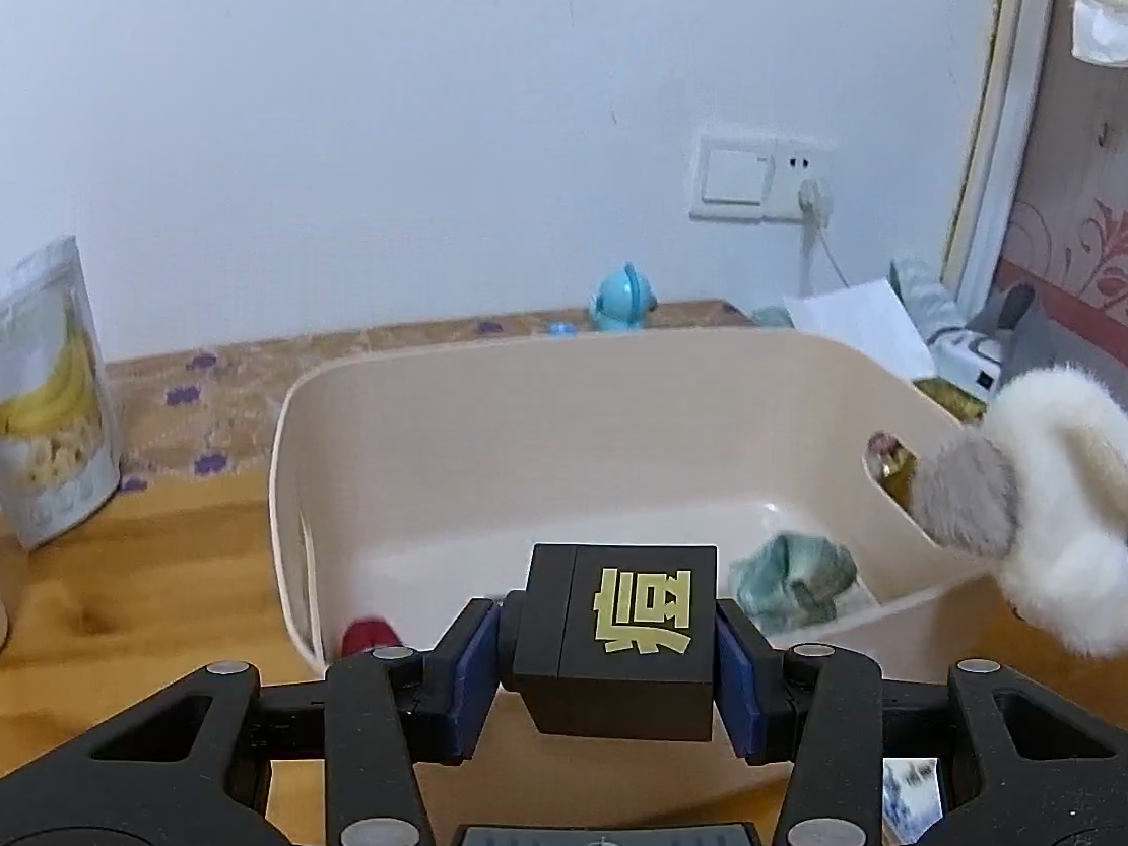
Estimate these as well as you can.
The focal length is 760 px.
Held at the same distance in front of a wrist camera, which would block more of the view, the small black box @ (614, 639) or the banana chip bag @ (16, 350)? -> The banana chip bag
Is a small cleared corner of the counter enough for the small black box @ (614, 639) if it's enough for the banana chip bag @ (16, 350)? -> Yes
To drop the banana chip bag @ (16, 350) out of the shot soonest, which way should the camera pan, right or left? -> Right
